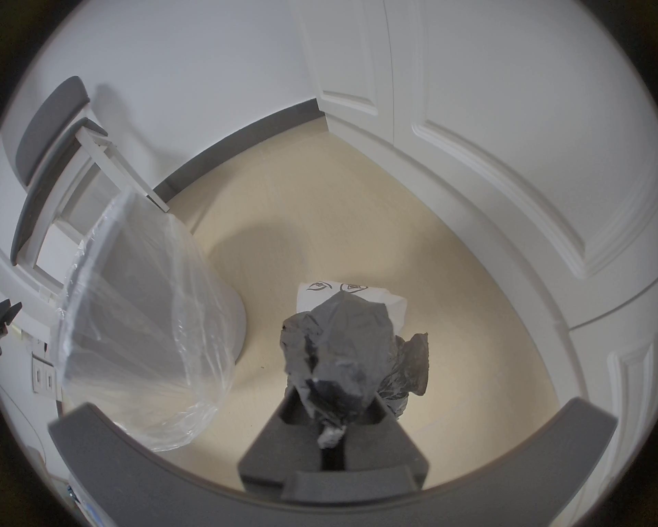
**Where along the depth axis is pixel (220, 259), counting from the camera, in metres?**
Its depth is about 0.360 m.

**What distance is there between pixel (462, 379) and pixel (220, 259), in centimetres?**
About 48.9 cm apart.

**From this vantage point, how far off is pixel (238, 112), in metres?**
Somewhere near 0.525 m.

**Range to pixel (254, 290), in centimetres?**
Somewhere near 30.3 cm.

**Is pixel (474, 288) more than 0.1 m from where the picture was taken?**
yes

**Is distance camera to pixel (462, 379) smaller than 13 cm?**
no

